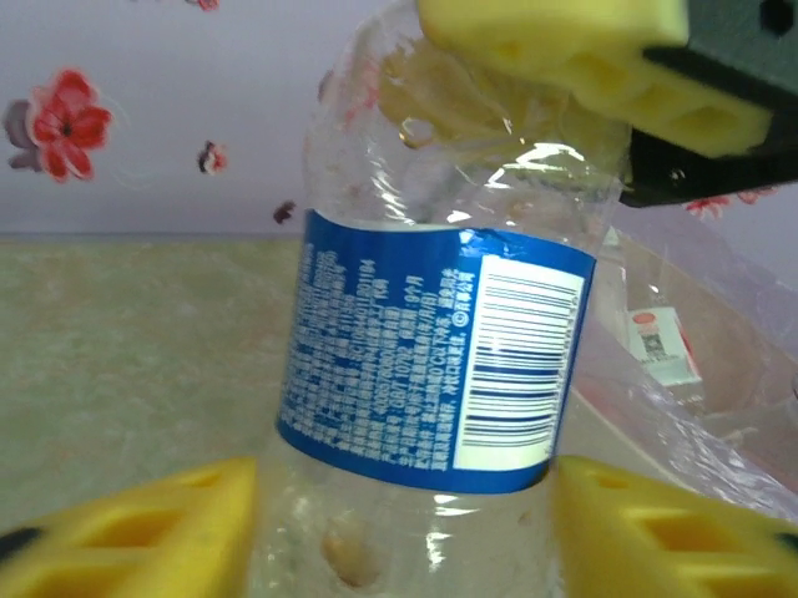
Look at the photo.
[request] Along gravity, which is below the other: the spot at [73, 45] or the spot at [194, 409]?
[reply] The spot at [194, 409]
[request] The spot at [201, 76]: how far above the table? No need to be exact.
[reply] 191 mm
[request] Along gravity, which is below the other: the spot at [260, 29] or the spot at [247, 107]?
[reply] The spot at [247, 107]
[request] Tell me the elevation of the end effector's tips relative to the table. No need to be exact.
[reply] 310 mm
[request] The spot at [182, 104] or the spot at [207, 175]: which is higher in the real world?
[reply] The spot at [182, 104]
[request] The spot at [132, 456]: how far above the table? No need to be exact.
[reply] 0 mm
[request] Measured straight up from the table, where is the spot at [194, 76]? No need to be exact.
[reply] 190 mm
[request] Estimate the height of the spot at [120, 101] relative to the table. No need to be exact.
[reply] 148 mm
